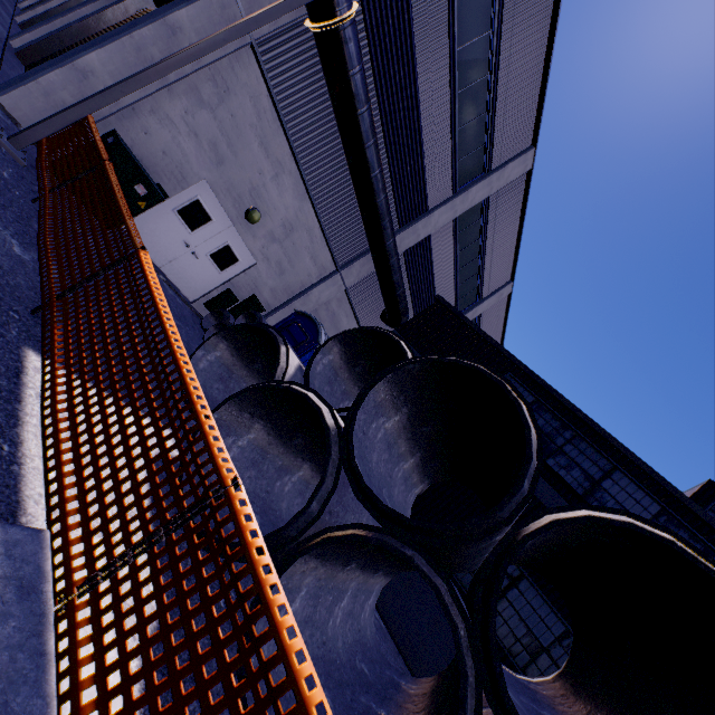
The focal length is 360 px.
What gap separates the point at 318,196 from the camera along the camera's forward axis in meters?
11.5

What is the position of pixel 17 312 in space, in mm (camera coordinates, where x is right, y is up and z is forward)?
(-3284, 437, 3451)

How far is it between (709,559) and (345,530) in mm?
2954

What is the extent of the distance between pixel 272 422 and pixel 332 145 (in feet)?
29.7

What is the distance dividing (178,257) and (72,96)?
4.09 meters

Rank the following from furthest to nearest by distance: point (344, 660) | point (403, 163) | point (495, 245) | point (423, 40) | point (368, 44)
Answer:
1. point (495, 245)
2. point (403, 163)
3. point (423, 40)
4. point (368, 44)
5. point (344, 660)

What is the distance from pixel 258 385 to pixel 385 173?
1043cm

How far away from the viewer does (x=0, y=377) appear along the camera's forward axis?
2.78 metres

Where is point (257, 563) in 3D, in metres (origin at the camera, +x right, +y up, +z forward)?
(-0.50, -1.04, 1.80)

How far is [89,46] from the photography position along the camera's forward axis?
23.0 feet

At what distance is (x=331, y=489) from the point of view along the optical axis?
3.77 metres

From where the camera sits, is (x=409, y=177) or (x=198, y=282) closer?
(x=198, y=282)

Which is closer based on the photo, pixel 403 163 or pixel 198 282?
pixel 198 282

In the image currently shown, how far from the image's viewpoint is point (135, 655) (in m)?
1.75

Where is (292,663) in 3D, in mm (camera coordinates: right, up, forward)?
(-283, -1324, 1549)

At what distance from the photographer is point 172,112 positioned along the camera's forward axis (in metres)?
8.22

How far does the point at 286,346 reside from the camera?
6.19 metres

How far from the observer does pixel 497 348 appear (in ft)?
39.6

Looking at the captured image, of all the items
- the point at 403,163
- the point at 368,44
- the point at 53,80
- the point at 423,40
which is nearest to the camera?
the point at 53,80

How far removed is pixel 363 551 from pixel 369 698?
102 inches

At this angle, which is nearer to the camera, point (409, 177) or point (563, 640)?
point (563, 640)

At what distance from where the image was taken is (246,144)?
945 cm

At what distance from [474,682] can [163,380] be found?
3.27 meters
